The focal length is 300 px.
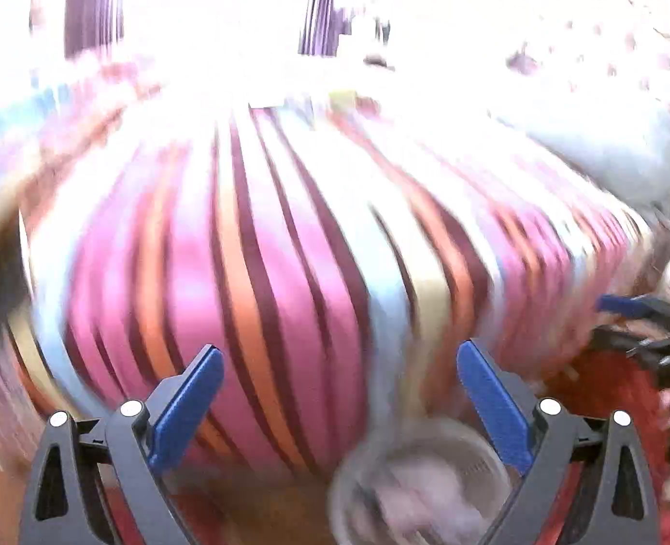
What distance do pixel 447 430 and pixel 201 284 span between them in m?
0.36

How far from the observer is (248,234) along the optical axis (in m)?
0.21

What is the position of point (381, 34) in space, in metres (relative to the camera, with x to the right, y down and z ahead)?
(0.357, -1.872, 1.771)

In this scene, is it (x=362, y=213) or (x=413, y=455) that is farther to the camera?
(x=413, y=455)

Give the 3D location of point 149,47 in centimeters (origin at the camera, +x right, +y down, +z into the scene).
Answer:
(-55.8, -66.6, 55.9)

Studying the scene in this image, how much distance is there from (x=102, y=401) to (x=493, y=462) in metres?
0.46

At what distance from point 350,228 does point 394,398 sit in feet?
0.59

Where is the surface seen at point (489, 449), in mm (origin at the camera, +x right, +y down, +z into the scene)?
(210, 244, 313)

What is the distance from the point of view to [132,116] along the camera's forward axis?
1.498 feet

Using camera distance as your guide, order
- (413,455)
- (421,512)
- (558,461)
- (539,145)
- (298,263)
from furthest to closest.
1. (539,145)
2. (413,455)
3. (421,512)
4. (298,263)
5. (558,461)

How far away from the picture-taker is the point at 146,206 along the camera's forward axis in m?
0.23

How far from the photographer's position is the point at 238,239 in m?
0.21

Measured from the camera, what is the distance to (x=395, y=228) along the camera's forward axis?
9.32 inches

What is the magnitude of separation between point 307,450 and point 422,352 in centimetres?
19.3

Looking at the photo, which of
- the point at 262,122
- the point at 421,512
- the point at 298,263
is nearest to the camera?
the point at 298,263

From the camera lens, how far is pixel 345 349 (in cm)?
21.9

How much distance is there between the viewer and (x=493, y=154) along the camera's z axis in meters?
0.43

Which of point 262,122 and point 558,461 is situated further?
point 262,122

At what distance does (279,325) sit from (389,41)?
8.216ft

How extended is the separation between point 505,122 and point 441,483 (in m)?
0.85

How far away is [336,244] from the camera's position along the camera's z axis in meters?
0.22

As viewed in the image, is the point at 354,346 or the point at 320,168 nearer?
the point at 354,346

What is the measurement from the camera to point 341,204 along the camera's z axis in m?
0.25
